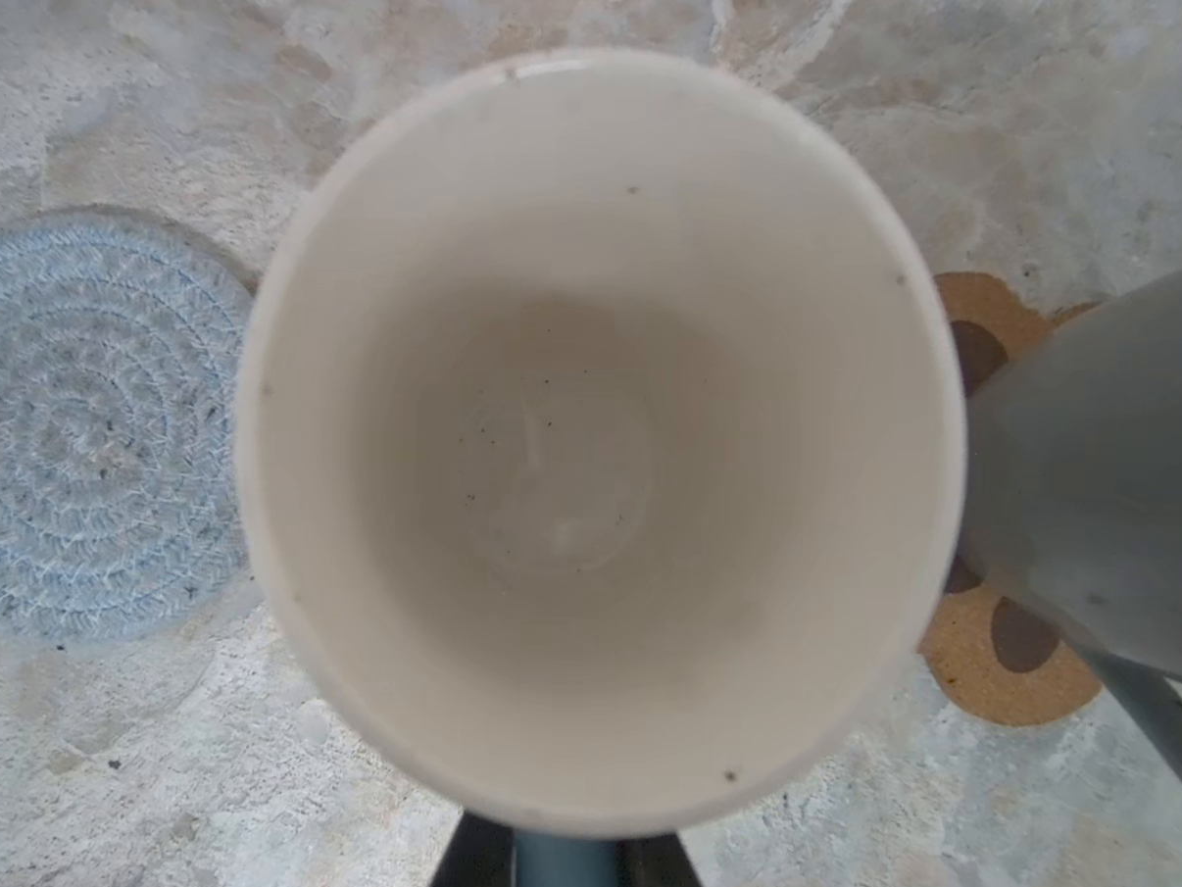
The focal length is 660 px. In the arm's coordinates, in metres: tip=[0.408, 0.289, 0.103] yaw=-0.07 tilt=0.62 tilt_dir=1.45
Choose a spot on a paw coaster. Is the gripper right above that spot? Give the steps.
Paw coaster: at (1007, 679)
Going straight down, the gripper lands at: (558, 805)
Offset right in the image ≈ 0.129 m
Offset up in the image ≈ 0.000 m
Image right, in the arm's axes = (cos(yaw), sin(yaw)) = (cos(-0.07), sin(-0.07)) = (0.998, -0.070)
Image up, in the arm's axes = (-sin(yaw), cos(yaw)) = (0.070, 0.998)
Move = offset right · image right + offset up · image up = 0.129 · (0.998, -0.070) + 0.000 · (0.070, 0.998) = (0.129, -0.009) m
New position = tip + move = (0.408, 0.289) + (0.129, -0.009) = (0.537, 0.280) m
Length of the move = √(0.129² + (-0.009)²) = 0.129 m
Lined up (within 0.02 m)? 0.129 ≥ 0.02, so no
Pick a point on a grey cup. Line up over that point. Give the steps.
Grey cup: at (1169, 466)
Going straight down, the gripper lands at: (558, 805)
Offset right in the image ≈ 0.098 m
Offset up in the image ≈ 0.047 m
Image right, in the arm's axes = (cos(yaw), sin(yaw)) = (cos(-0.07), sin(-0.07)) = (0.998, -0.070)
Image up, in the arm's axes = (-sin(yaw), cos(yaw)) = (0.070, 0.998)
Move = offset right · image right + offset up · image up = 0.098 · (0.998, -0.070) + 0.047 · (0.070, 0.998) = (0.101, 0.040) m
New position = tip + move = (0.408, 0.289) + (0.101, 0.040) = (0.509, 0.329) m
Length of the move = √(0.101² + 0.040²) = 0.109 m
Lined up already (within 0.02 m)? 0.109 ≥ 0.02, so no
